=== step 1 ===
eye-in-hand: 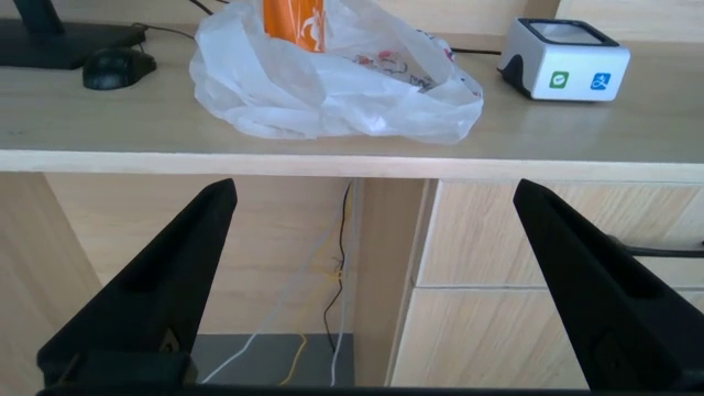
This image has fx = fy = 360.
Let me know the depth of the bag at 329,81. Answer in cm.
22.3 centimeters
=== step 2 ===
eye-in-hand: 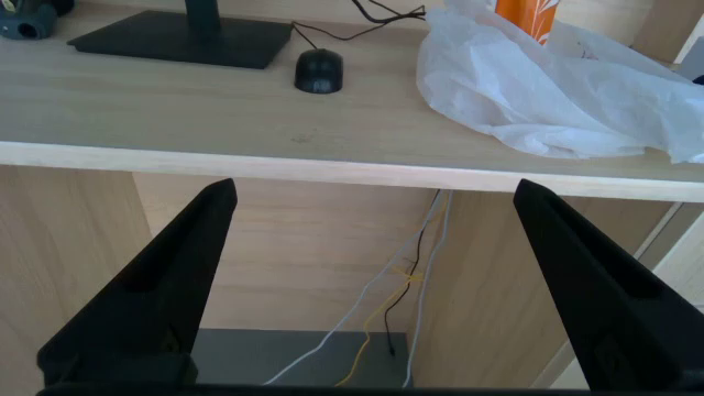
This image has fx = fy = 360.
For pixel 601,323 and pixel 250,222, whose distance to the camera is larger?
pixel 250,222
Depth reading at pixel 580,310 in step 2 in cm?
9.1 centimeters
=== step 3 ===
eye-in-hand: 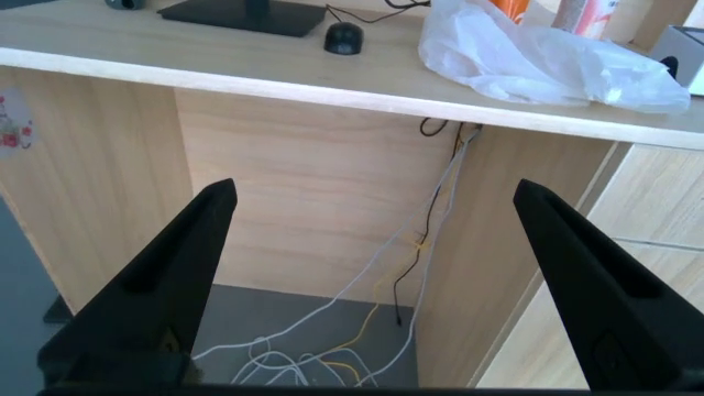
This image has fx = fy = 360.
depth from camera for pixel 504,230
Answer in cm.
60.7 centimeters
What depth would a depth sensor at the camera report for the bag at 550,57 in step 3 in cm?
33.8 centimeters
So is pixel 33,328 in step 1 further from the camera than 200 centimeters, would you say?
nope
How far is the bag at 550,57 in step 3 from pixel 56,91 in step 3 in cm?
65.2 centimeters
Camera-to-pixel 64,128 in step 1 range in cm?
28.1 centimeters
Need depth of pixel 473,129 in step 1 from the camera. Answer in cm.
30.7 centimeters
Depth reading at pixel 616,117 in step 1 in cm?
34.7 centimeters
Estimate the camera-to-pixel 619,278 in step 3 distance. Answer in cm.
8.7 centimeters
